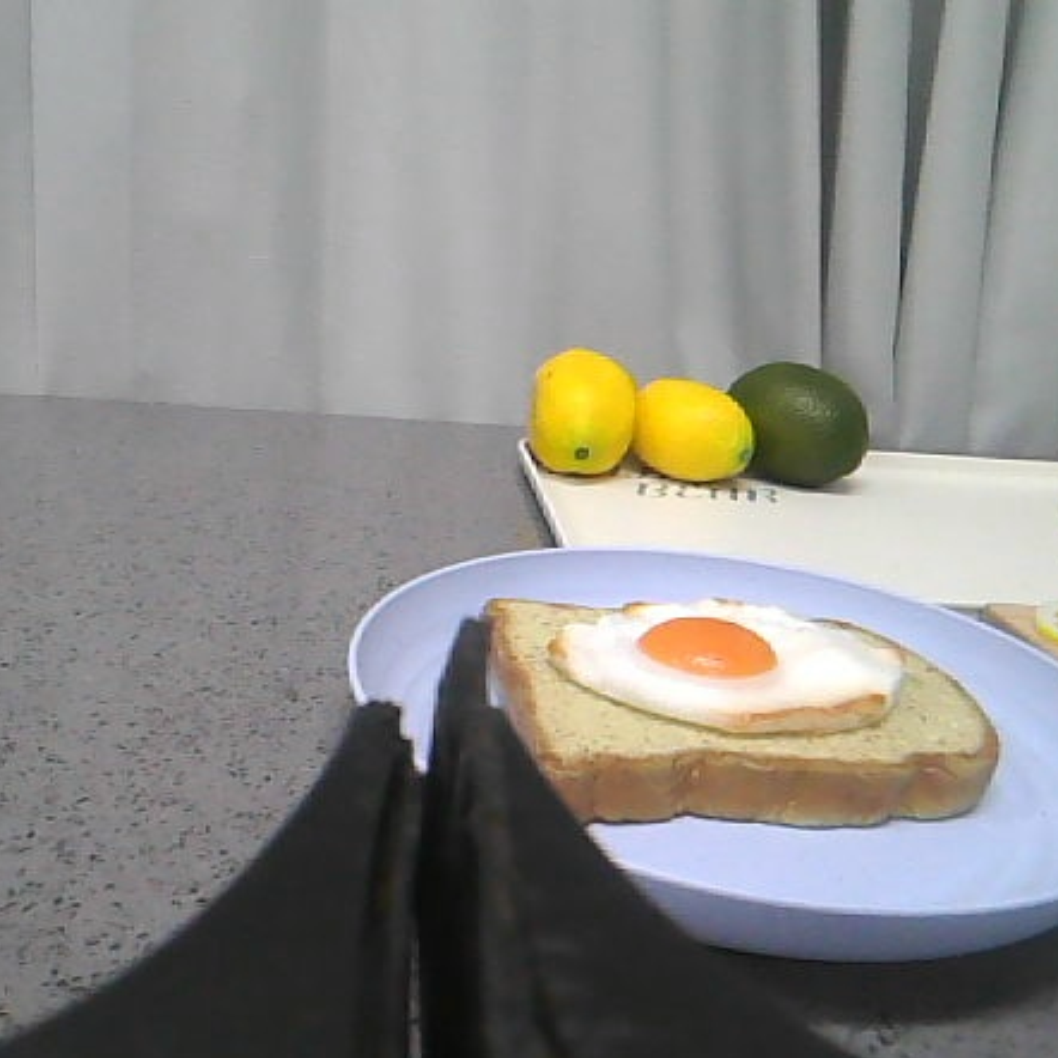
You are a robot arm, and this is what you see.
Input: Imagine wiping the image blank with a sideways stroke beginning at the left border. Does the lime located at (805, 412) vanish ahead of the centre point? Format: JSON
Output: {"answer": "no"}
Input: Which way, left or right, is the correct direction to pan the camera to centre the lime? Format: JSON
Output: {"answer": "right"}
